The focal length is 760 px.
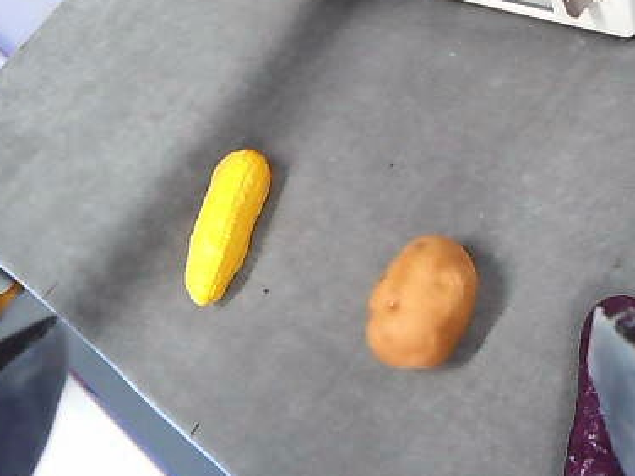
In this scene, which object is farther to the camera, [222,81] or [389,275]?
[222,81]

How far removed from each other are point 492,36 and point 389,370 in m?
0.29

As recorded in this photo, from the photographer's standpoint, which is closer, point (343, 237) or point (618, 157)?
point (618, 157)

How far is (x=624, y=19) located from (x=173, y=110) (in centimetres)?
42.3

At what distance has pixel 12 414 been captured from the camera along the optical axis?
10.5 centimetres

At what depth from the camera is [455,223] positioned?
550mm

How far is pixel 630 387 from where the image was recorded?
11.4cm

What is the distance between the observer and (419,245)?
49.9 centimetres

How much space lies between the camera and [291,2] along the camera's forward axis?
74.6 centimetres

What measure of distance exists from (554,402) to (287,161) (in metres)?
0.30

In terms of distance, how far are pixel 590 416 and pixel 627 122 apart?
22.1 centimetres

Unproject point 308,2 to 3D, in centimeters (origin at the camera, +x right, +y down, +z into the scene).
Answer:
(-0.9, -23.1, 73.4)

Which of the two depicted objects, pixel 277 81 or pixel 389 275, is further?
pixel 277 81

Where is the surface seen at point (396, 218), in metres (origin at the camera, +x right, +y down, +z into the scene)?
(0.060, -0.015, 0.575)

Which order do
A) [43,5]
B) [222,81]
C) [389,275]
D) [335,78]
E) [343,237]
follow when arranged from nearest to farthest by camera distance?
[389,275] → [343,237] → [335,78] → [222,81] → [43,5]

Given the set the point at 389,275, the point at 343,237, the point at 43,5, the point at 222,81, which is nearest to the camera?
the point at 389,275

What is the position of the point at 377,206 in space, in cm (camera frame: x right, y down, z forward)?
(4.6, -2.4, 58.7)

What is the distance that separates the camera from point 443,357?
0.48m

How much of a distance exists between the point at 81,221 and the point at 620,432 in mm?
662

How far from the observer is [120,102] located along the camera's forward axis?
78.4 cm

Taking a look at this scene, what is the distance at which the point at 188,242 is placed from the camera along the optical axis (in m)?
0.65

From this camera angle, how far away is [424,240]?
50.3cm

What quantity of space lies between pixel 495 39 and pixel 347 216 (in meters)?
0.19
